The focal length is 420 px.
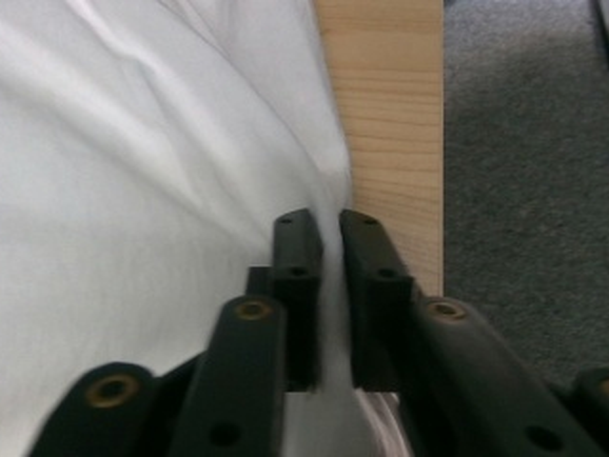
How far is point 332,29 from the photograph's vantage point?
160mm

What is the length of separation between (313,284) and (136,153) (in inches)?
3.29

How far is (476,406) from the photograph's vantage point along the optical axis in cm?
5.3

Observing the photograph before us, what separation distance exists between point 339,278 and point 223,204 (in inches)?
1.72

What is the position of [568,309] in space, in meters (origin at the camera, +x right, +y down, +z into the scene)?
(0.461, 0.142, 0.745)

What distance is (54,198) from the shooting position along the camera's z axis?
0.124 meters

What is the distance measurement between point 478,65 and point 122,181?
1.072 meters

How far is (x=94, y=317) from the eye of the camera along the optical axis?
106 millimetres

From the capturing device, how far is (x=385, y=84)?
0.148 meters

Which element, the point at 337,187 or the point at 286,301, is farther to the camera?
the point at 337,187

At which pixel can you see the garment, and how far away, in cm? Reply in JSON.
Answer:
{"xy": [71, 191], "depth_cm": 12.5}

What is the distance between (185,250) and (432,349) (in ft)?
0.234

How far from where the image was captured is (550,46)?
1033 mm

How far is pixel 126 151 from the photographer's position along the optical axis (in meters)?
0.130

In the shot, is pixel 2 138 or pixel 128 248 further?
pixel 2 138

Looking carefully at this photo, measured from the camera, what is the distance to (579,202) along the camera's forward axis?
83.7 centimetres

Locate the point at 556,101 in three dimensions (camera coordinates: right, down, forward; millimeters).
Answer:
(564, -284, 952)

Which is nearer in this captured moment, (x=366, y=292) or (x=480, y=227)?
(x=366, y=292)
